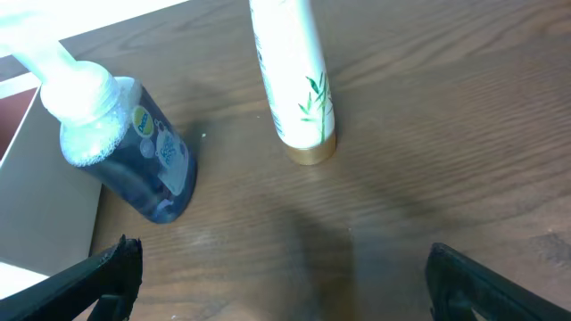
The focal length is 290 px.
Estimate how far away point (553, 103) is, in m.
0.234
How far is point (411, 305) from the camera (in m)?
0.175
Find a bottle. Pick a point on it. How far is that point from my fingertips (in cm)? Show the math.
Where the fingertips would meet: pixel (282, 265), depth ≈ 9.5 cm
Bottle: pixel (290, 56), depth ≈ 17.2 cm
Forward = object depth − fingertip depth = 17.2 − 9.5 = 7.7 cm
Right of the fingertips ≈ 0.5 cm
Down from the fingertips ≈ -9.6 cm
Distance = √(forward² + right² + down²) = √(7.7² + 0.5² + (-9.6)²) = 12.3 cm
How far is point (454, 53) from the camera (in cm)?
29.4
